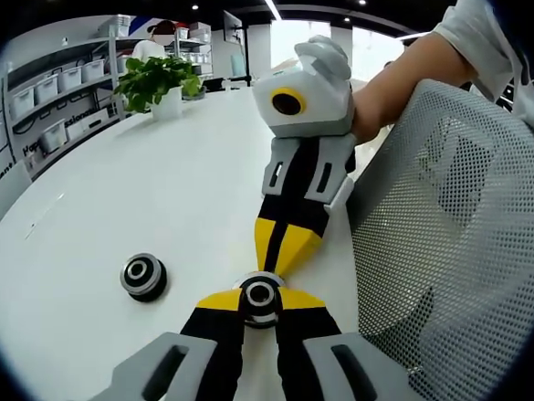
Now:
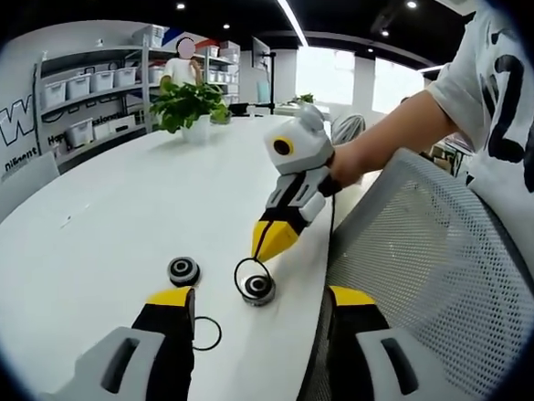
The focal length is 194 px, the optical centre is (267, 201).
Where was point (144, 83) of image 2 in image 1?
[113, 73]
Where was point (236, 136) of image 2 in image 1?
[212, 107]
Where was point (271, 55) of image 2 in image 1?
[243, 27]
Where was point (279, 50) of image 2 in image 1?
[252, 26]
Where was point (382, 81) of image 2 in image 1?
[359, 50]
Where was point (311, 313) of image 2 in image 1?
[345, 319]
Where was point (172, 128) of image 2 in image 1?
[140, 107]
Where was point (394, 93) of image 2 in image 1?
[375, 60]
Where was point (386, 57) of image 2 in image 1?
[364, 26]
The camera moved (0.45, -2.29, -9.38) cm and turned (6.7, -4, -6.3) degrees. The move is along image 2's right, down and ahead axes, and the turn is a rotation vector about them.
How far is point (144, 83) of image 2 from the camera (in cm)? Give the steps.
In image 1: (113, 73)
Lens distortion: too large to triangulate
Depth ≈ 170.2 cm
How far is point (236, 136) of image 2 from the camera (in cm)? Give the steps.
In image 1: (212, 107)
Lens distortion: too large to triangulate
Depth ≈ 90.3 cm
